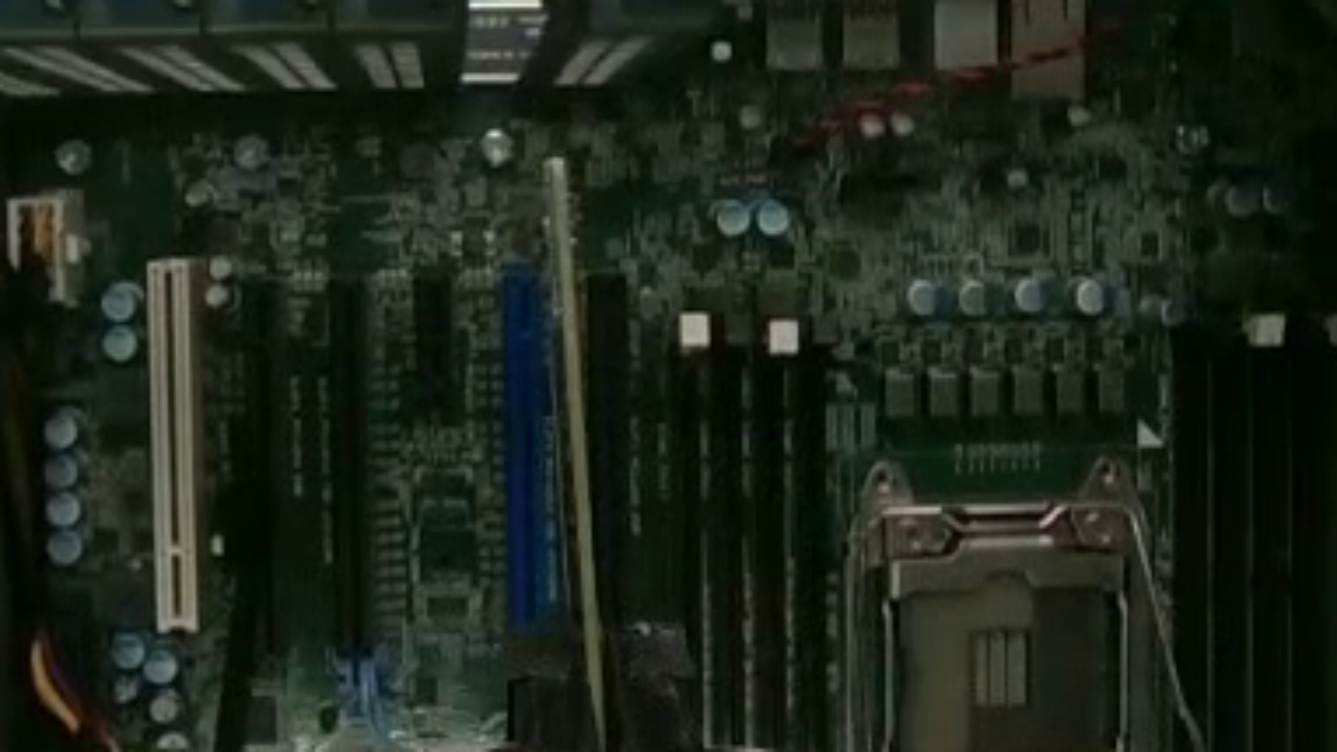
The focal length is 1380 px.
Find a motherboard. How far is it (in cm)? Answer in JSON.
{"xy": [908, 236], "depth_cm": 33.5}
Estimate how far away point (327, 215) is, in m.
0.330
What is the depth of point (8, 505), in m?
0.319
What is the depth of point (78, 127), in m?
0.328
